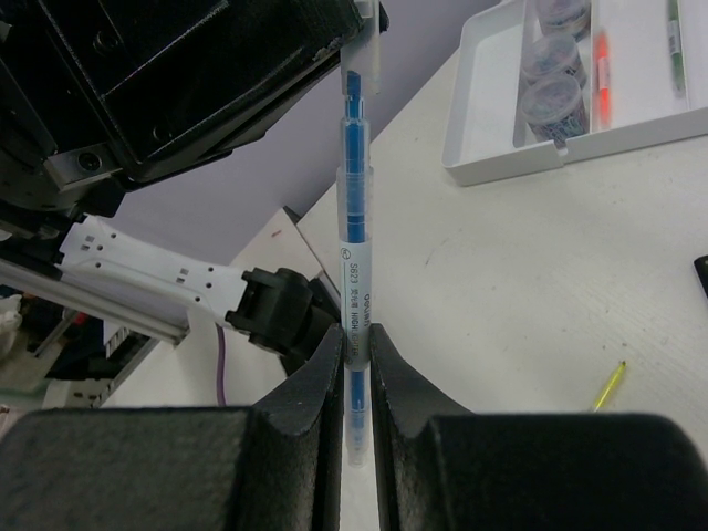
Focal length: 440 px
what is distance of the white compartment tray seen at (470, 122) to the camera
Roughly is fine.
The camera is 23 inches from the white compartment tray seen at (470, 122).

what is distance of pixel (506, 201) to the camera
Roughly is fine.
The camera is 20 inches from pixel (506, 201).

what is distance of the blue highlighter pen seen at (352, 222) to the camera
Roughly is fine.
The camera is 5 inches from the blue highlighter pen seen at (352, 222).

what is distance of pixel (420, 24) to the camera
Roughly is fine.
The camera is 27 inches from pixel (420, 24).

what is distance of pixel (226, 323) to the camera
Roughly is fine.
The camera is 18 inches from pixel (226, 323).

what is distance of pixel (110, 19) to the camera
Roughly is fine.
The camera is 5 inches from pixel (110, 19).

